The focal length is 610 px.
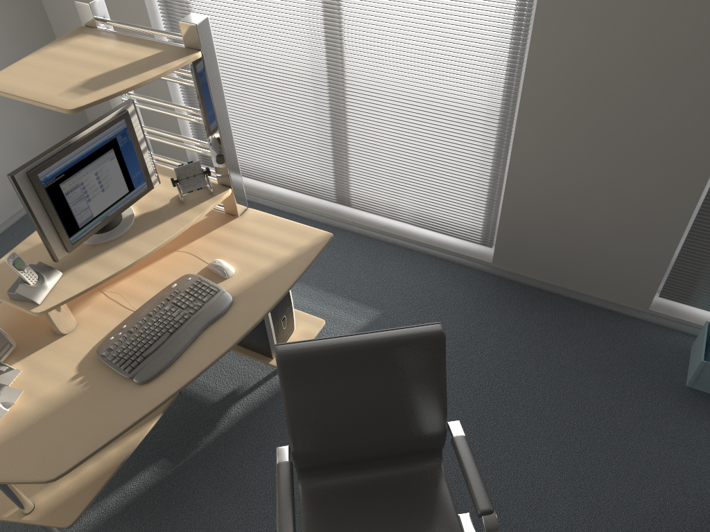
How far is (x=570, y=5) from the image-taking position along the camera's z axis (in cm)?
228

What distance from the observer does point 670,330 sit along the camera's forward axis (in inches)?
119

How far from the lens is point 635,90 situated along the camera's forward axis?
7.81 feet

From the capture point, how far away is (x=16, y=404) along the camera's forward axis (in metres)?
1.99

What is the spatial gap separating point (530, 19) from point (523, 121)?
0.42 m

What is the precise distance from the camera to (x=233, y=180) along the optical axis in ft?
8.18

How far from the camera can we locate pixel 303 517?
1922mm

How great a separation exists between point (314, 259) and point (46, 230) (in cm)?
95

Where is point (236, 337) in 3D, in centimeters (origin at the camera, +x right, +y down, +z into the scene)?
(-42, 25, 215)

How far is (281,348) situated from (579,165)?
5.52 ft

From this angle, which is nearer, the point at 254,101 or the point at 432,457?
the point at 432,457

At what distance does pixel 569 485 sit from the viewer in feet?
8.15

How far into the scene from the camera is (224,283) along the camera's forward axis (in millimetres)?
2338

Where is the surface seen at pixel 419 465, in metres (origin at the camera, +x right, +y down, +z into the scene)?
(0.21, 0.66, 2.03)

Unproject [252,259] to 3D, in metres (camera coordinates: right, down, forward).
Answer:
(-0.40, -0.03, 2.43)

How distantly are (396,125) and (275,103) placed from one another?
72 cm

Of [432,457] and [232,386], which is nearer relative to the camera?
[432,457]

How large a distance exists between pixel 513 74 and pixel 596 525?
1.86 meters

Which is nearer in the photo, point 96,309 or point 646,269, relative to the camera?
point 96,309

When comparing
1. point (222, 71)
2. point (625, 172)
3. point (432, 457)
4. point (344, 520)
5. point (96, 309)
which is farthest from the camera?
point (222, 71)

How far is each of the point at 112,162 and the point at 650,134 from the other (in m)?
2.08

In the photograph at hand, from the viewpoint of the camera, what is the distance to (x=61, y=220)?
210cm

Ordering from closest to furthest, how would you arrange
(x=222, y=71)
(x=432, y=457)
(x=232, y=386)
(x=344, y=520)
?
1. (x=344, y=520)
2. (x=432, y=457)
3. (x=232, y=386)
4. (x=222, y=71)
